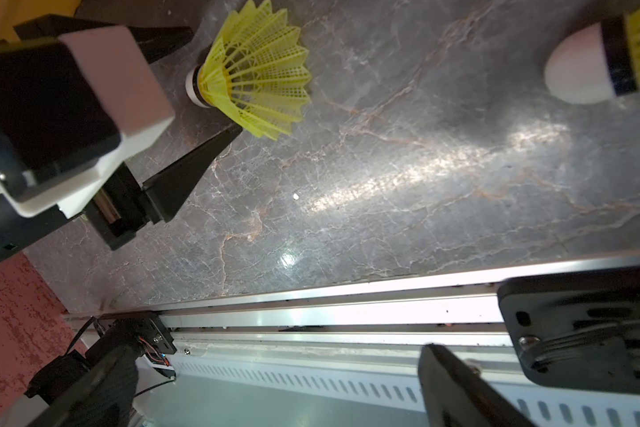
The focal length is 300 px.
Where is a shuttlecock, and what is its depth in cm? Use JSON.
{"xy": [251, 77], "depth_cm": 19.0}
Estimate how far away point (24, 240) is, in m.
0.153
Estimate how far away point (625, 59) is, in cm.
10.0
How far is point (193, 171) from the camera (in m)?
0.176
